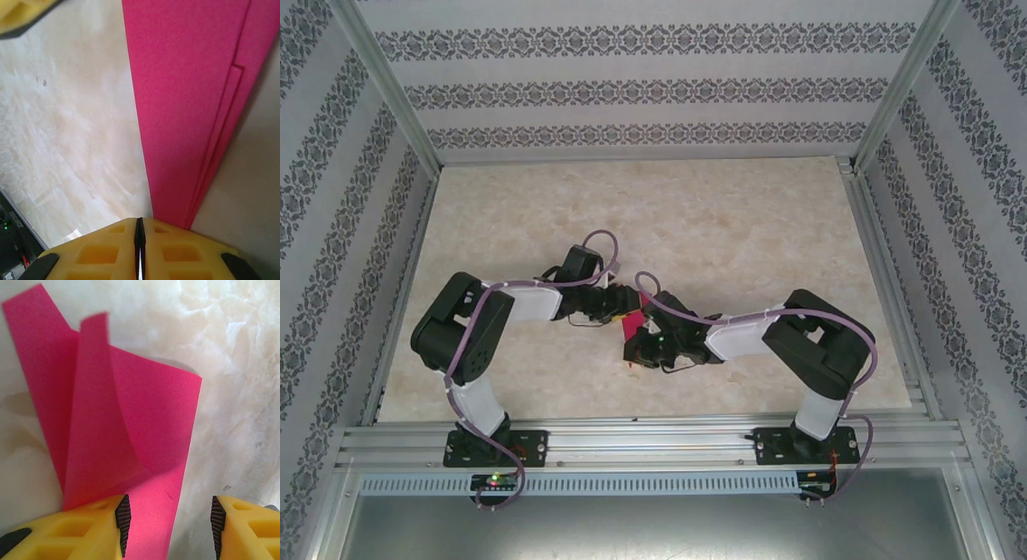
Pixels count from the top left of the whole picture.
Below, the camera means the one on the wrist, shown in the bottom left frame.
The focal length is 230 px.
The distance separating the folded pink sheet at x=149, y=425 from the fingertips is 1.3 inches.
